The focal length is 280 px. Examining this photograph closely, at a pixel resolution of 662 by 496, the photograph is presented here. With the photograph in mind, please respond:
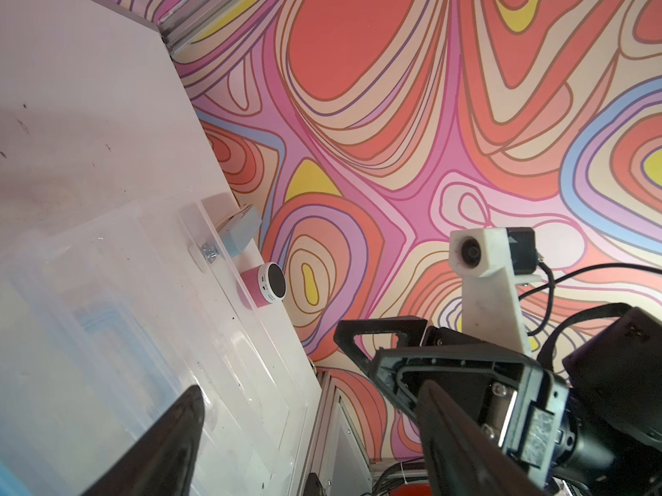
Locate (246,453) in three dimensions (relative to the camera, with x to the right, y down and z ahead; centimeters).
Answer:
(-11.1, 24.9, 35.6)

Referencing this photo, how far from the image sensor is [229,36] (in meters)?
0.49

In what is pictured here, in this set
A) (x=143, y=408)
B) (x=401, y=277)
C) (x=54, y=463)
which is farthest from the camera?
(x=401, y=277)

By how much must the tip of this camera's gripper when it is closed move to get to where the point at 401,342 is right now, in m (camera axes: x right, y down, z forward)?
(0.064, 0.022, 0.136)

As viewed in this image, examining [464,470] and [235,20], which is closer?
[464,470]

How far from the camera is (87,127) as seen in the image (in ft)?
0.91

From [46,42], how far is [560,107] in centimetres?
66.2

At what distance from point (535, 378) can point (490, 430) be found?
34 millimetres

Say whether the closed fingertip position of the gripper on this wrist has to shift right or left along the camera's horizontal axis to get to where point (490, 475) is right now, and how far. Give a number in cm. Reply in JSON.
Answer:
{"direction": "right", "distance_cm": 4.2}

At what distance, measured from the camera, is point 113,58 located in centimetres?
33.5

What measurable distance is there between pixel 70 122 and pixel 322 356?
1.952 feet

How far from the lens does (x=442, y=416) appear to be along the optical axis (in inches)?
3.21

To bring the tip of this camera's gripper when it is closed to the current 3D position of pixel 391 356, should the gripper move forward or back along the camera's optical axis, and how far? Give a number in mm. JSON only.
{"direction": "forward", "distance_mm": 54}

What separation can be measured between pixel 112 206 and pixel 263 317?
28.2 centimetres

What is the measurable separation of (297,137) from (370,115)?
138 mm

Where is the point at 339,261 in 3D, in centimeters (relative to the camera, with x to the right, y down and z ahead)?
(1.6, 2.7, 58.1)

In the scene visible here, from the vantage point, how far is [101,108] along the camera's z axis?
0.30 meters

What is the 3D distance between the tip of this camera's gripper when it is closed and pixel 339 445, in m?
0.62

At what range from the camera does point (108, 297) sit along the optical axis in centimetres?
25.0

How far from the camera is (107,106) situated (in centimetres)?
30.7

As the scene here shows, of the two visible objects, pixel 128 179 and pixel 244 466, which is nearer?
pixel 128 179

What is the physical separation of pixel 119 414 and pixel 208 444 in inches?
4.50

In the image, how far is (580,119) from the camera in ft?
1.45

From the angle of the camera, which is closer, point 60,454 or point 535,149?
point 60,454

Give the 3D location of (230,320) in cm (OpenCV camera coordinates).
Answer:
(-14.9, 10.0, 40.0)

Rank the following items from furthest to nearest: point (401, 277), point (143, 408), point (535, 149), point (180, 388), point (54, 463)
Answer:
point (401, 277), point (535, 149), point (180, 388), point (143, 408), point (54, 463)

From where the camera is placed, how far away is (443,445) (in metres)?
0.08
